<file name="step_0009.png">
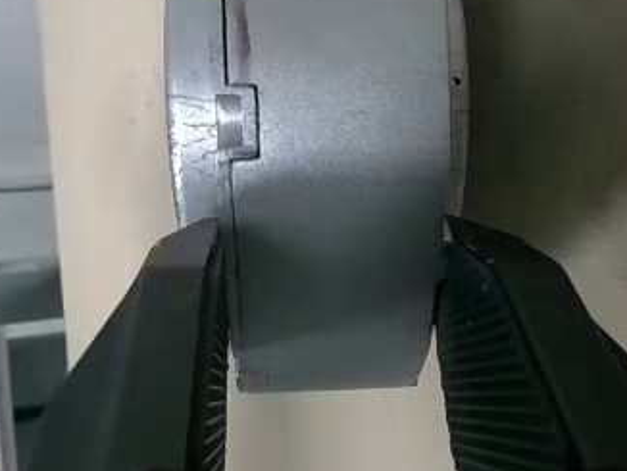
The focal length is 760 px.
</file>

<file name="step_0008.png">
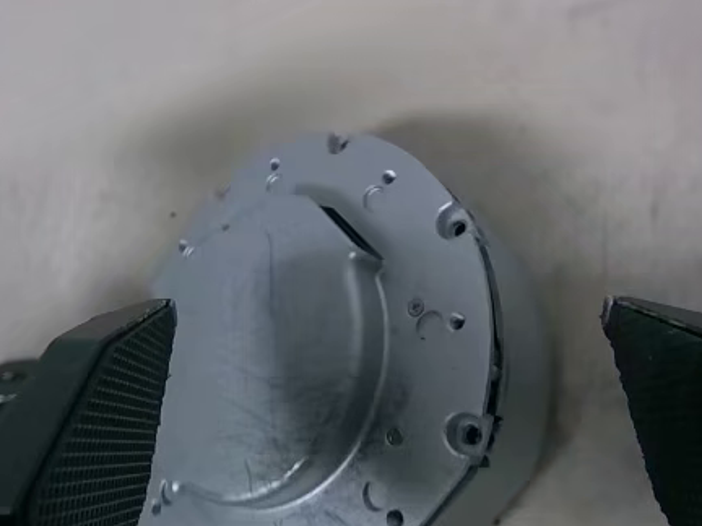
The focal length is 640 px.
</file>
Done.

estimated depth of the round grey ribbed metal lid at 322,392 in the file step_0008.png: 113 mm
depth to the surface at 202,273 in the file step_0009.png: 77 mm
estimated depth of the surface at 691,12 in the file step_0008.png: 131 mm
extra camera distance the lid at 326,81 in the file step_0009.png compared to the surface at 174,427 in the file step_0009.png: 22 mm
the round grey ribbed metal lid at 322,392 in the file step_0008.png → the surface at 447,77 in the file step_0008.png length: 87 mm
